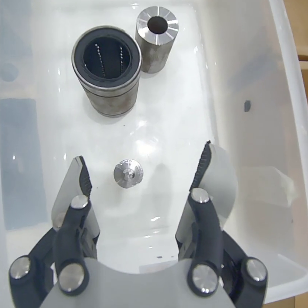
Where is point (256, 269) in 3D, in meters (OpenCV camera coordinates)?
(0.040, 0.045, 0.067)

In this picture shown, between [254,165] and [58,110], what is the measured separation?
202mm

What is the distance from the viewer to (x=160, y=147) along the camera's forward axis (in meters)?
0.199

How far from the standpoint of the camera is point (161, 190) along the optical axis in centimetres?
19.7

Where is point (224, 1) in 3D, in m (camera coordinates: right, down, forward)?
(0.069, -0.149, 0.167)

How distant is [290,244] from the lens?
127mm

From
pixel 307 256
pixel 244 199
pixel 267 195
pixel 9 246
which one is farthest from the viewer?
pixel 244 199

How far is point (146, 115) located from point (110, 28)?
0.090m

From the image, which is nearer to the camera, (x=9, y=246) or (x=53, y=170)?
(x=9, y=246)

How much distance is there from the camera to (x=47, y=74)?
185mm

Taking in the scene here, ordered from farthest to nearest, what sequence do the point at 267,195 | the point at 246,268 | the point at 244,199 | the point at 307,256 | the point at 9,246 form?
1. the point at 244,199
2. the point at 267,195
3. the point at 307,256
4. the point at 9,246
5. the point at 246,268

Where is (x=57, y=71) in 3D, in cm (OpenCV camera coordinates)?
(-10.6, -9.1, 18.7)

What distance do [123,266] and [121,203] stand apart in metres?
0.066

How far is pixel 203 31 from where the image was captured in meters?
0.210

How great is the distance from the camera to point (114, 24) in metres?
0.200

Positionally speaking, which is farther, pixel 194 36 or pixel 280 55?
pixel 194 36

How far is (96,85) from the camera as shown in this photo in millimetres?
125

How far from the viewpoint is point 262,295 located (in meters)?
0.061

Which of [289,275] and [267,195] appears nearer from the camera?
[289,275]

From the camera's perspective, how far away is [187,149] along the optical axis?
0.204 m

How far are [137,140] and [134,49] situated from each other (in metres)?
0.092

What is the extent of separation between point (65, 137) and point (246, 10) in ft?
0.667
